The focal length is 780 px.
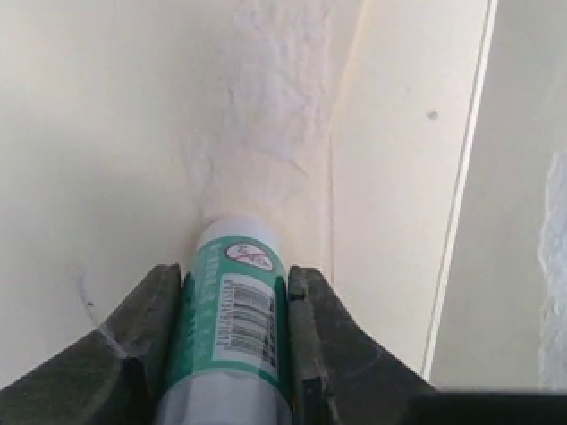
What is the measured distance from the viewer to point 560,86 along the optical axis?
15.1 cm

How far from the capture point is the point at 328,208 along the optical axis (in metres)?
0.160

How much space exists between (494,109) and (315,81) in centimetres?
3.6

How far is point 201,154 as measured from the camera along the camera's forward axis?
16.0 cm

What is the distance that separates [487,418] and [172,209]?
0.133 metres

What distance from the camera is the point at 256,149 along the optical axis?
0.520 ft

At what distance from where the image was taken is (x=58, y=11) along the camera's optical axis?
15.5 centimetres

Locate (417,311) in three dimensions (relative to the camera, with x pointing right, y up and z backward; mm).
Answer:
(28, -21, -163)

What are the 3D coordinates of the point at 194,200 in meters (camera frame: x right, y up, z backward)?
(-0.019, 0.003, -0.162)

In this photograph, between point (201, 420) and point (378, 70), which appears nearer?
point (201, 420)

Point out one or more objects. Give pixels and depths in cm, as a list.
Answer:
- envelope [88,59]: 15.7 cm
- green-and-white glue stick [233,345]: 11.2 cm

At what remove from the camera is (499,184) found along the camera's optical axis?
6.15 inches

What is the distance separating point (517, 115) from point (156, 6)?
0.075m

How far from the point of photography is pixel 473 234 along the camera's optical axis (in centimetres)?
15.9

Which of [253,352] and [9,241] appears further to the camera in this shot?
[9,241]

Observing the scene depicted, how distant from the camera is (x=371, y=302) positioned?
164 mm

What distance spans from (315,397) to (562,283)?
0.092m
